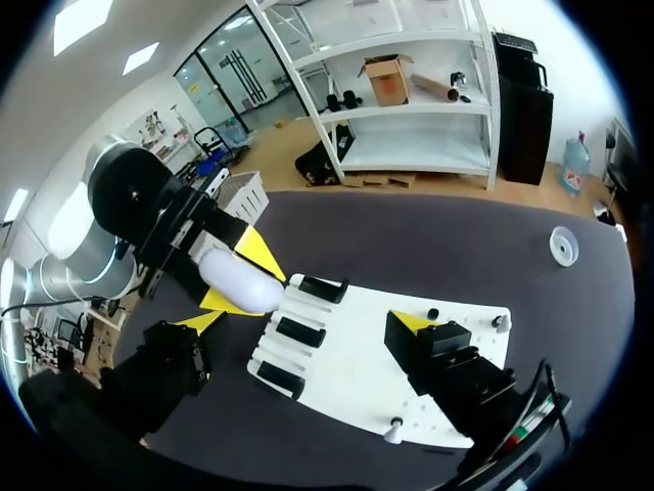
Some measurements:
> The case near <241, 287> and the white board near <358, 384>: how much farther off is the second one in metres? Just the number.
0.075
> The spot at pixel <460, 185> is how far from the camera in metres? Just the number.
1.188
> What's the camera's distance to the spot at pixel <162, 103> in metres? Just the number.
2.725
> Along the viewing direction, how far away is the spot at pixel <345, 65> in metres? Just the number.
1.195
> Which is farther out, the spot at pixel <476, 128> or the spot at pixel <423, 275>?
spot at pixel <476, 128>
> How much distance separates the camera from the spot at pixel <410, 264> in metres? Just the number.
0.257
